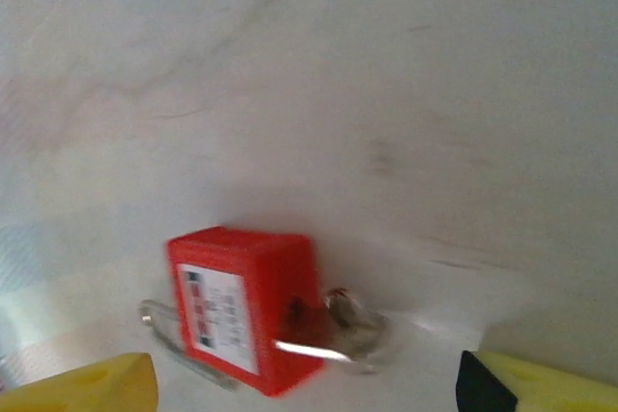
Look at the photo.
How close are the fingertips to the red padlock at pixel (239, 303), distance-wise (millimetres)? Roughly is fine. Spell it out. Twenty-nine millimetres.
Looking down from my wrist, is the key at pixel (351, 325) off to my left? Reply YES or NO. NO.
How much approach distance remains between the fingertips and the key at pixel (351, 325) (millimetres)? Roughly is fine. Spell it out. Eighteen millimetres.
